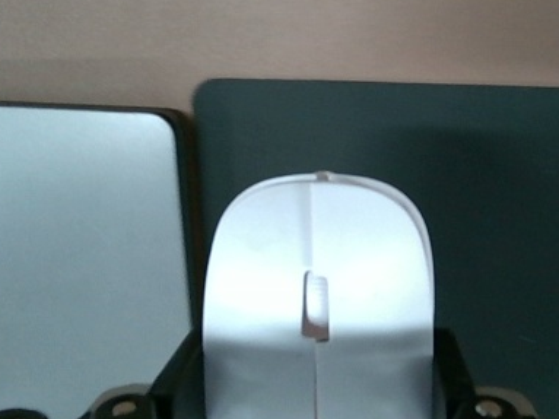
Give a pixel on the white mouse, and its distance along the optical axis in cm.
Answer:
(318, 298), 13.5 cm

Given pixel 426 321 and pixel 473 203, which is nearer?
pixel 426 321

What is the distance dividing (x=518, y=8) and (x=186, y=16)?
0.128 m

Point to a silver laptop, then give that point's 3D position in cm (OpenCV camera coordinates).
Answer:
[29, 256], at (-11.2, 2.0, 27.6)

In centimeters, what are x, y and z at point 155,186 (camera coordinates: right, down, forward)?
(-5.1, -1.0, 24.4)

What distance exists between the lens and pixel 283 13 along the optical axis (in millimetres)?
215

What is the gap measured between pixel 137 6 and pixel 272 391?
6.48 inches

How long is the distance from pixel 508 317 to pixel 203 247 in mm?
134

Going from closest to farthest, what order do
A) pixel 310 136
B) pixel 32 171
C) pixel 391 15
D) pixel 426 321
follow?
1. pixel 426 321
2. pixel 391 15
3. pixel 310 136
4. pixel 32 171

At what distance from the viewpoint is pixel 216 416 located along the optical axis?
5.68 inches

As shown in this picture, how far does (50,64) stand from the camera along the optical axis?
25.1 centimetres

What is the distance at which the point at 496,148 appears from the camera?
20.7 centimetres

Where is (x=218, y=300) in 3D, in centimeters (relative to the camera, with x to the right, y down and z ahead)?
(-1.4, 2.1, 14.1)

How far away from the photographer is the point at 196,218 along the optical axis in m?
0.252

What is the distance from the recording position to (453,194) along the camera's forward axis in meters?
0.218

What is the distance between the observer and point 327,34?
21.2cm

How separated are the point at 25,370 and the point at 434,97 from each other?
0.237m

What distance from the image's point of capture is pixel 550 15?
18.7 cm

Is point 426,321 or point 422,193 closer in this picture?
point 426,321
